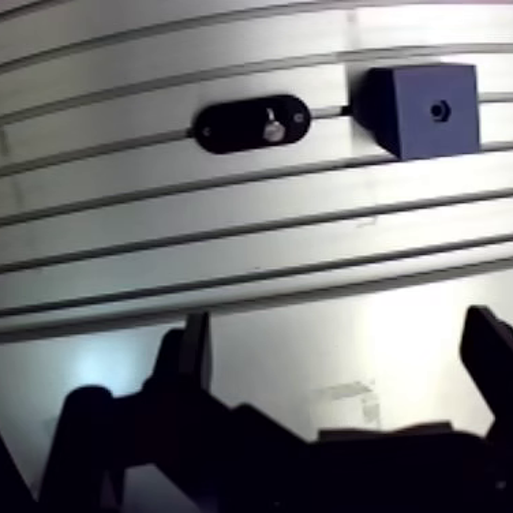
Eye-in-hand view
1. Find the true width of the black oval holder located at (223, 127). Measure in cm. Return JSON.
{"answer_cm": 5}
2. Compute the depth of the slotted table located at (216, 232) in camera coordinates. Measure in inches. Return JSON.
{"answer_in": 20}
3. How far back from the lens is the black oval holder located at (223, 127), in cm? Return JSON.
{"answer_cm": 45}
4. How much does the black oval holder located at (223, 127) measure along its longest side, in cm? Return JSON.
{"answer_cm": 11}
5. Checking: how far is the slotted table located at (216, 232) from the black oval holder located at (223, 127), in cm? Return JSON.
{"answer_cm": 11}
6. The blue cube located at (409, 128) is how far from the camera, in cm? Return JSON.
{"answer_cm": 40}
